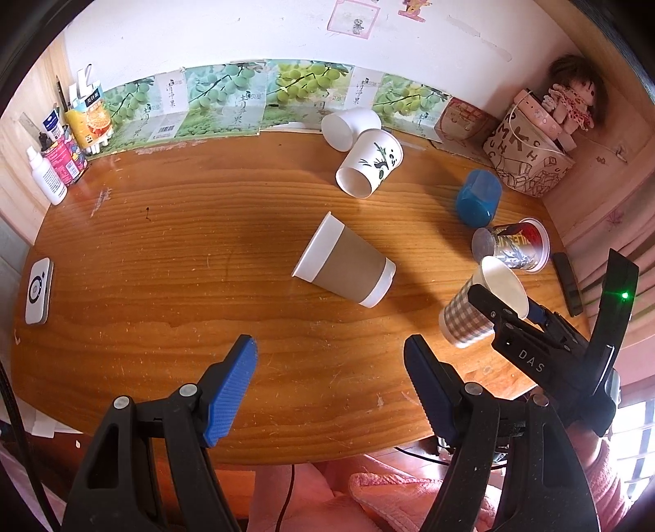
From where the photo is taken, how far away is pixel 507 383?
257 mm

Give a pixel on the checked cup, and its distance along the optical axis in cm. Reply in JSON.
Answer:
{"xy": [471, 315], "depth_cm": 20.5}

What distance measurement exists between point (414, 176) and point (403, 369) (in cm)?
29.9

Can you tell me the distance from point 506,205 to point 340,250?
43.3 centimetres

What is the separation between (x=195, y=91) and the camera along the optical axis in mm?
329

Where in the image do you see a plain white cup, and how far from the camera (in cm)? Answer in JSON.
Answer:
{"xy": [350, 127], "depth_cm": 32.0}

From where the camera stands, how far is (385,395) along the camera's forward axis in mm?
230

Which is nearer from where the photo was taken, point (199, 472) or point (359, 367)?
point (199, 472)

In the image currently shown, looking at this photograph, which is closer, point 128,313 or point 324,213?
point 128,313

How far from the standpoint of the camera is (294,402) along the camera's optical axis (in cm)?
21.3

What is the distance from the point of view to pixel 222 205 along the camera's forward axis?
0.938ft

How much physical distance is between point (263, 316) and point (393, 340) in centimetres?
13.8

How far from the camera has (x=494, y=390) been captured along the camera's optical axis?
0.250 meters

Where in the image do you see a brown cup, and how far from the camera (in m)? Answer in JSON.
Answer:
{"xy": [348, 266], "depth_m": 0.218}

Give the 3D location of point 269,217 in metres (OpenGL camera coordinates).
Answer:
(-0.071, 0.067, -0.291)

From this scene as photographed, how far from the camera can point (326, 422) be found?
210 millimetres

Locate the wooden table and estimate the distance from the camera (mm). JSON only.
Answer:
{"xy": [184, 246], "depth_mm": 255}

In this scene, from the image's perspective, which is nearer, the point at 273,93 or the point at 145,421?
the point at 145,421

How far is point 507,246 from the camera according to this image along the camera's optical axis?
0.911 feet

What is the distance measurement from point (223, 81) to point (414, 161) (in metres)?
0.379

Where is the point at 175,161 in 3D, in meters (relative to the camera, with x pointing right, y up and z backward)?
(-0.233, 0.171, -0.304)
